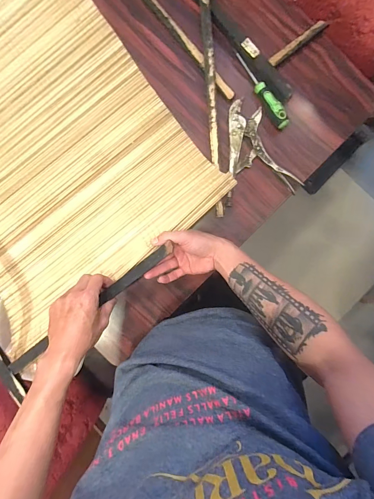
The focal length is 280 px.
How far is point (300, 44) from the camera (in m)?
0.574
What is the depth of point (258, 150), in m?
0.582
